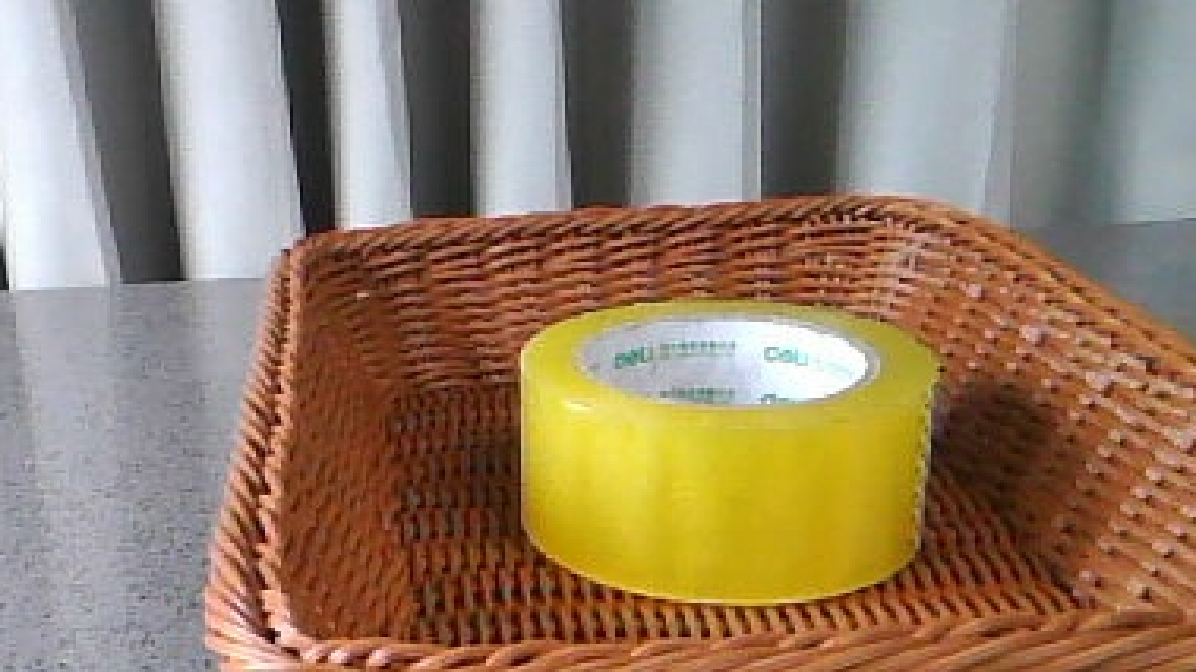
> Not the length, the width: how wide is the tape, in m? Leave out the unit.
0.106
